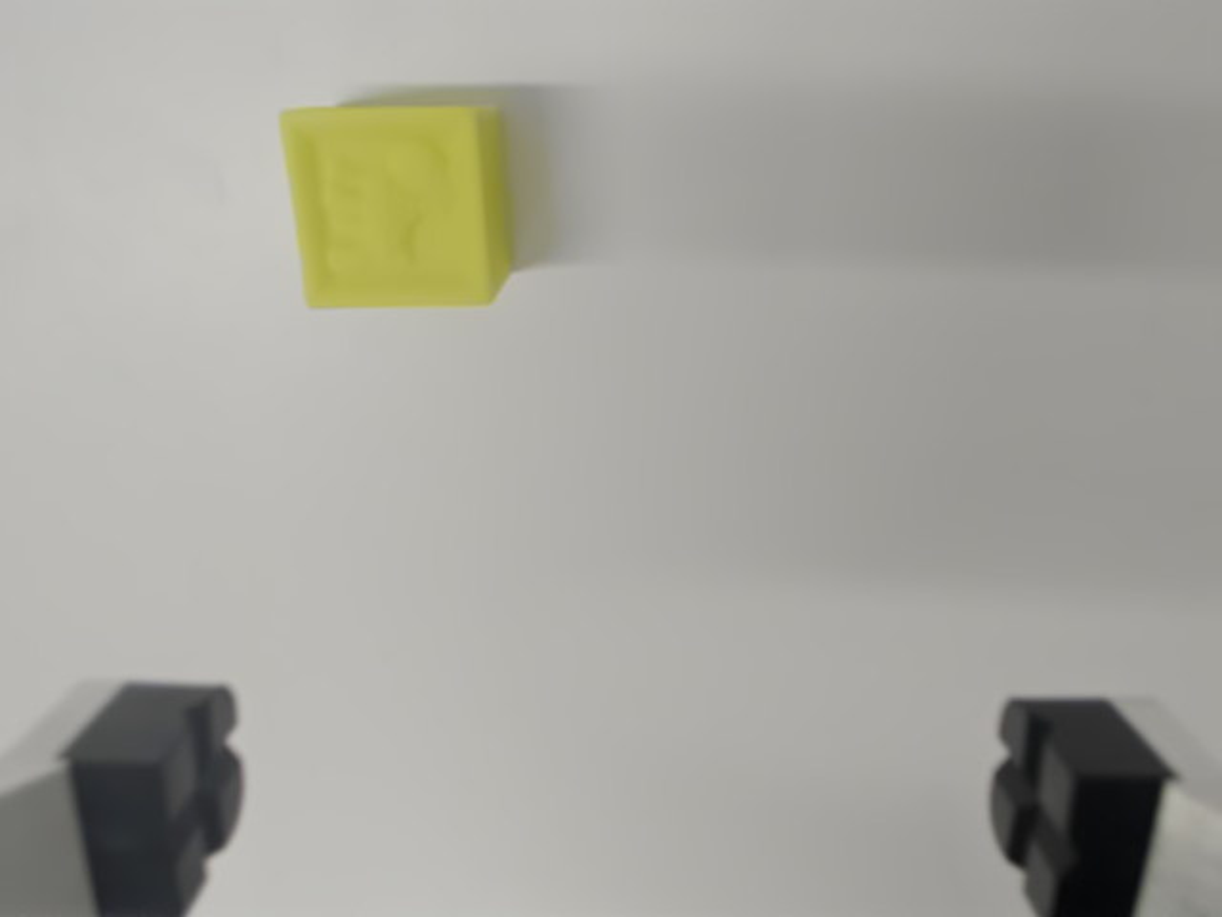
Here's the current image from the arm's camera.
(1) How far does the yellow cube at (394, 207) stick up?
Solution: about 5 centimetres
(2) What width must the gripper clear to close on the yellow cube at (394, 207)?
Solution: about 6 centimetres
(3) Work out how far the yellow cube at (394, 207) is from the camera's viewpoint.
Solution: about 27 centimetres
